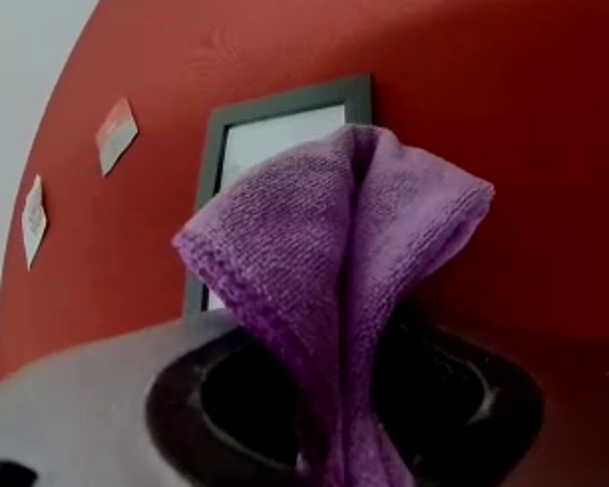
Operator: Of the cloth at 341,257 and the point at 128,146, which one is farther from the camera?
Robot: the point at 128,146
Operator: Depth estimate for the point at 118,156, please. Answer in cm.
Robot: approximately 26.4 cm
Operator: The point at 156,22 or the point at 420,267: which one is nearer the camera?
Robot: the point at 420,267
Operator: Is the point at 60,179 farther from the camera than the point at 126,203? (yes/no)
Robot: yes
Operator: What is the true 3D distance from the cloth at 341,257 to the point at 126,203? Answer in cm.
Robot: approximately 22.4 cm
